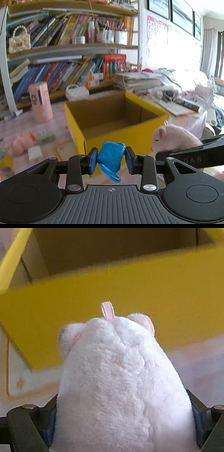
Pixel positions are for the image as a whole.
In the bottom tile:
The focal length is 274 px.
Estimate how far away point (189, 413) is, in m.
0.10
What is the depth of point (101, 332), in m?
0.12
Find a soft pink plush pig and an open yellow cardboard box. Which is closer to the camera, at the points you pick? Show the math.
Soft pink plush pig: at (123, 390), depth: about 9.7 cm
Open yellow cardboard box: at (119, 285), depth: about 23.9 cm
Compare the depths: 9.7 < 23.9
Closer: soft pink plush pig
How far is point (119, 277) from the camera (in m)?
0.23
